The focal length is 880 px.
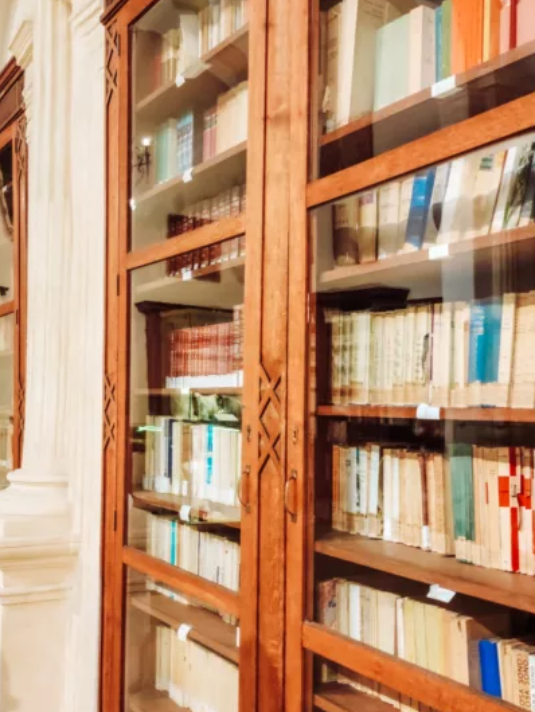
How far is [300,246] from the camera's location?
1747 mm

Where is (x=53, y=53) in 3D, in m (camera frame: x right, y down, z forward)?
(-0.73, -1.03, 3.03)

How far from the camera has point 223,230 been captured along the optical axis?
6.70 ft

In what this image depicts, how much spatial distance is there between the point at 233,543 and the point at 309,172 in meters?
0.86

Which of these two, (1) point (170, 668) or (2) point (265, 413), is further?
(1) point (170, 668)

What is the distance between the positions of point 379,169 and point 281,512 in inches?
27.3

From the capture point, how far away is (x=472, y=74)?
147 centimetres

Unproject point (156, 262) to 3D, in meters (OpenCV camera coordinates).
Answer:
(-0.30, -0.25, 2.41)

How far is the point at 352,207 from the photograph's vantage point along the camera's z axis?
168 cm

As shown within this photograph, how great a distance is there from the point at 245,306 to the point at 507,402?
0.71 meters

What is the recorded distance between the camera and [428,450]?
1.56 metres

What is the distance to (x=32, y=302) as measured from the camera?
10.2 feet

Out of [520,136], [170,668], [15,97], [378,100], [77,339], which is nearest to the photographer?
[520,136]

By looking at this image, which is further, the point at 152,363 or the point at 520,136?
the point at 152,363

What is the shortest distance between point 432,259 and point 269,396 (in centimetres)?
47

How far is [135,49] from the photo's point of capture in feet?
8.42

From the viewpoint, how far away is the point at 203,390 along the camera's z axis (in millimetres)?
2255

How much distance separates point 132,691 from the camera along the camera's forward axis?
2.47 m

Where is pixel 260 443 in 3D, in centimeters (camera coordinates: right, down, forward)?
(-2, 19, 185)

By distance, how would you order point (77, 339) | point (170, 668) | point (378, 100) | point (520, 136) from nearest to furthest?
point (520, 136), point (378, 100), point (170, 668), point (77, 339)

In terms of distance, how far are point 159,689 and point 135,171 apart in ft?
4.82

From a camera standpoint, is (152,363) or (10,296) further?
(10,296)

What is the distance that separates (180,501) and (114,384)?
0.45 metres
